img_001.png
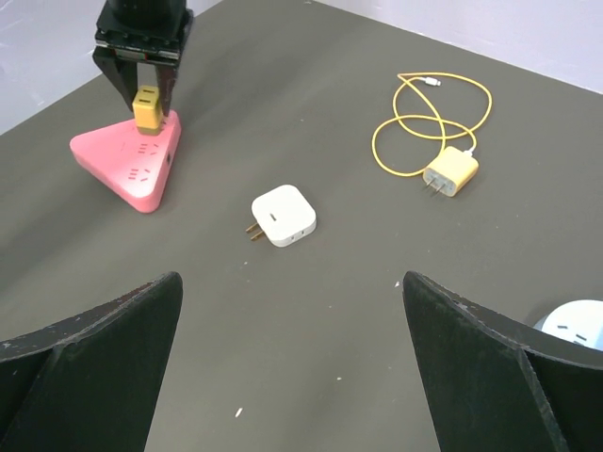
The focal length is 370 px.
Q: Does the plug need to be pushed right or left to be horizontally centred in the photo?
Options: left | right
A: left
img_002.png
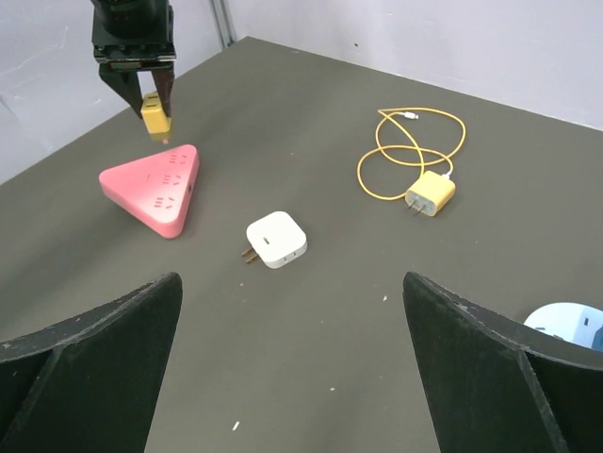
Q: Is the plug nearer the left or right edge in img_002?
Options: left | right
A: right
